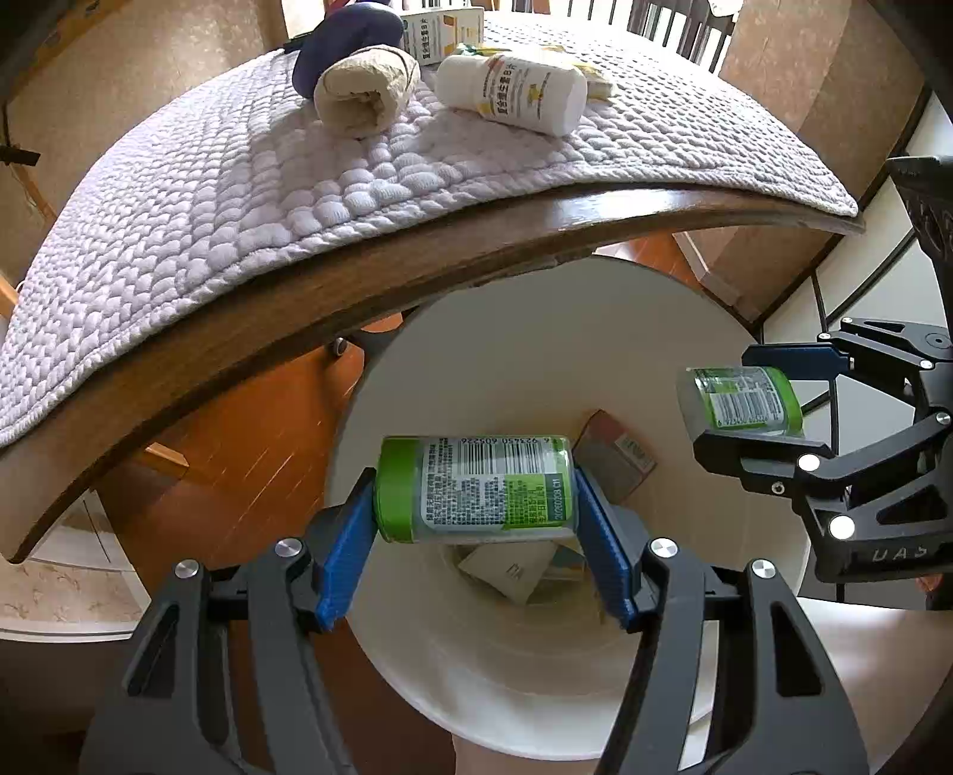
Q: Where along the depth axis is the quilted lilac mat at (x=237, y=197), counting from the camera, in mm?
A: 96 millimetres
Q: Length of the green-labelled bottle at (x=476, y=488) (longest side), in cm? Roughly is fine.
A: 5 centimetres
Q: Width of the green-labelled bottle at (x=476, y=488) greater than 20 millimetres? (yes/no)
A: yes
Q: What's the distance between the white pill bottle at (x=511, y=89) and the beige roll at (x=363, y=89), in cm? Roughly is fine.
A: 5 centimetres
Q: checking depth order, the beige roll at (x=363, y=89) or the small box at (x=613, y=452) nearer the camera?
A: the beige roll
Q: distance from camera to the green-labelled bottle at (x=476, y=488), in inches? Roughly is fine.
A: 4 inches
